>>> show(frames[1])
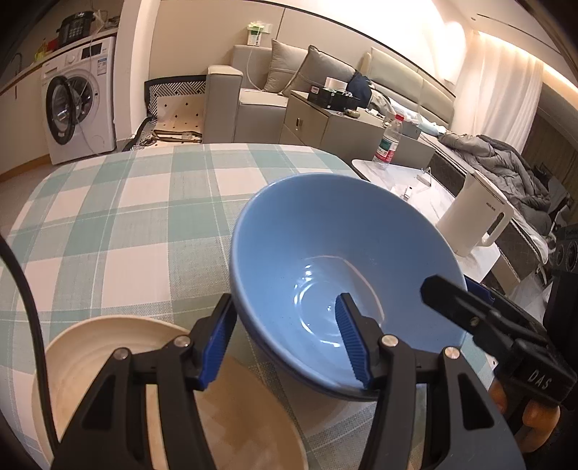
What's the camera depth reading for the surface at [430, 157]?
38.7 inches
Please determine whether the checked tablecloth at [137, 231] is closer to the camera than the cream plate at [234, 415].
no
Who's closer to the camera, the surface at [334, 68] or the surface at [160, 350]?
the surface at [160, 350]
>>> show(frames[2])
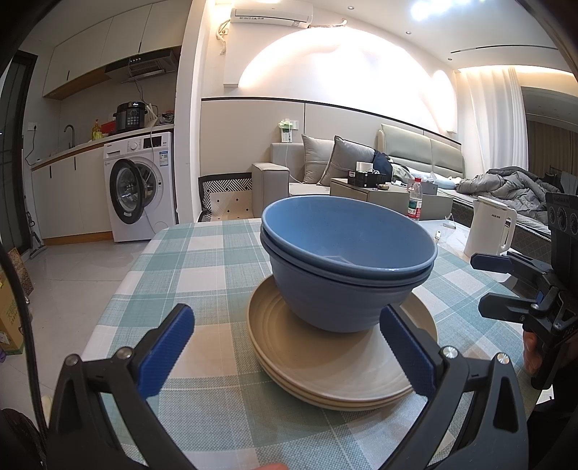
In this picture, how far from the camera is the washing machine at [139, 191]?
47.5 inches
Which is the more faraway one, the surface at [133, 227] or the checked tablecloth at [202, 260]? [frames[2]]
the surface at [133, 227]
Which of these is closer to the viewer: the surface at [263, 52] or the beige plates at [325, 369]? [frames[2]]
the beige plates at [325, 369]
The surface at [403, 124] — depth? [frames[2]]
90.0 inches
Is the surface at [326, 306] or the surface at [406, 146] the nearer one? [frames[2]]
the surface at [326, 306]
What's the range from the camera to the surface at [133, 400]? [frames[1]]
1.8 inches
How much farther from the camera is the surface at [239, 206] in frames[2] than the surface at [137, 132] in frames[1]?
40.3 inches
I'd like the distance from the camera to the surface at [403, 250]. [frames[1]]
7.2 inches
